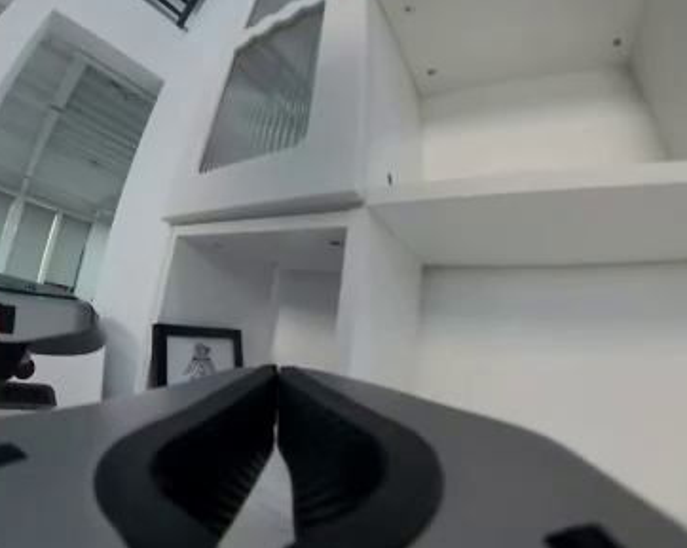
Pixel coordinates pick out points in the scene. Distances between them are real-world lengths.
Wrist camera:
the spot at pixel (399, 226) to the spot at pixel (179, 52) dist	201 centimetres
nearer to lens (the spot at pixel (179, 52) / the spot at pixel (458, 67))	The spot at pixel (458, 67)
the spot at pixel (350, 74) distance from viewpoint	23 centimetres
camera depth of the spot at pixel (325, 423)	9 centimetres
